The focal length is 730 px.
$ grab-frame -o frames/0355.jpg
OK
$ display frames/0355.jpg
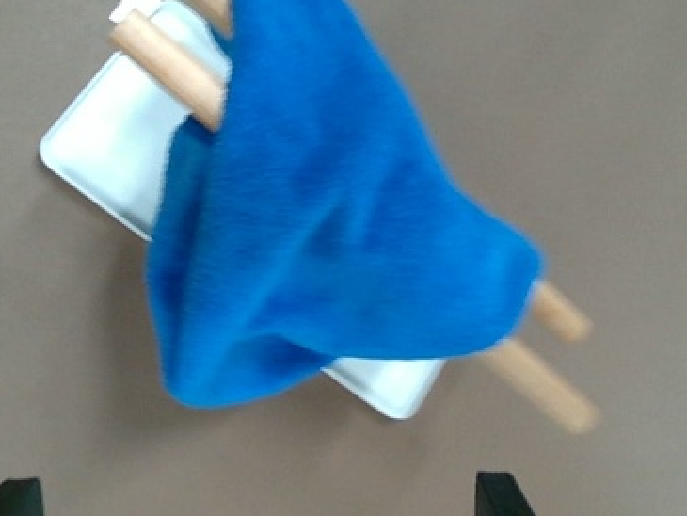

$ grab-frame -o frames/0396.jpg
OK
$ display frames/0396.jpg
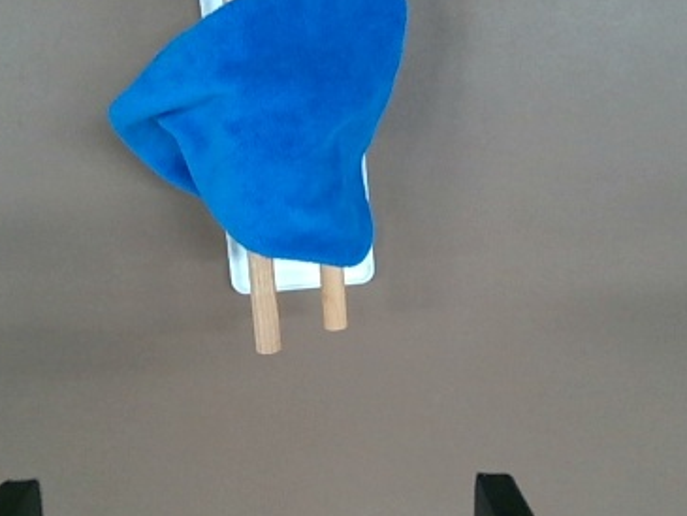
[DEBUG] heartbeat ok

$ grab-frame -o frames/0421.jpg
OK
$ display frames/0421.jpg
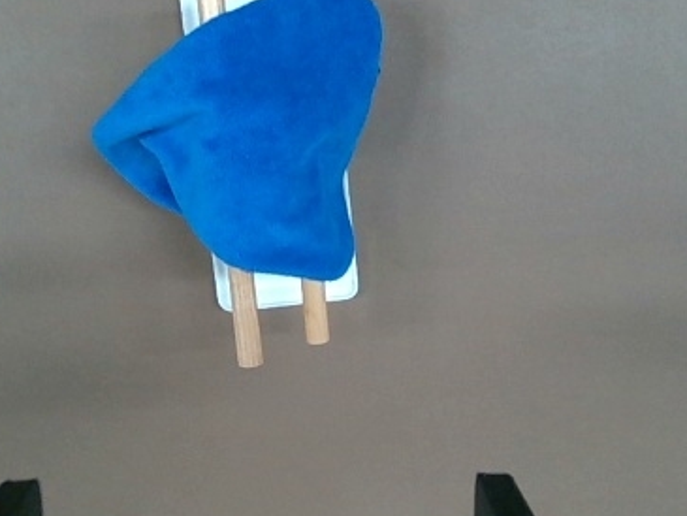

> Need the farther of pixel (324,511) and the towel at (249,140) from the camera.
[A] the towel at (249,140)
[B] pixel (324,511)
B
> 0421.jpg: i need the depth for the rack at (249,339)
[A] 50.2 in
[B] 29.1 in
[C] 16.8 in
C
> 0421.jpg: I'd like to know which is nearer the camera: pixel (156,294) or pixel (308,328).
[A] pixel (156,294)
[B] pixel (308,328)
B
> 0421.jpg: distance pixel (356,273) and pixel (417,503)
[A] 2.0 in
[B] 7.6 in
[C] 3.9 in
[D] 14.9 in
B
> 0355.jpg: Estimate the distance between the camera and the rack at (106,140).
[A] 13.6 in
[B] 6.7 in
A
